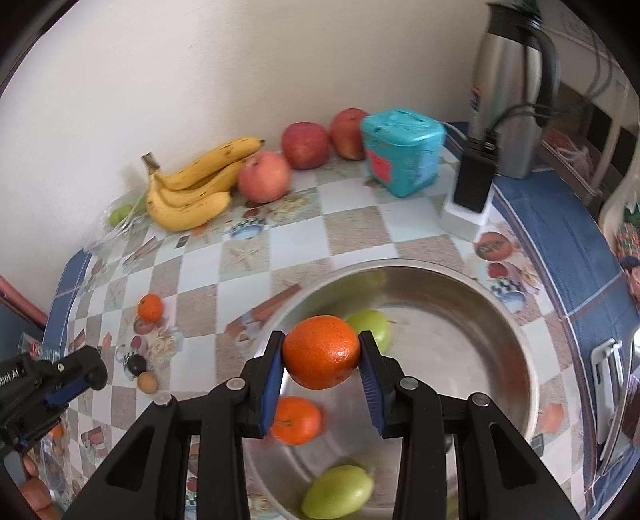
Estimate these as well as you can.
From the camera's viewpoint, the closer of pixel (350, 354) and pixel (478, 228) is pixel (350, 354).
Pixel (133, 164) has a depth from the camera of 348 millimeters.
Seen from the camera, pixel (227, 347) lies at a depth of 223 millimeters.
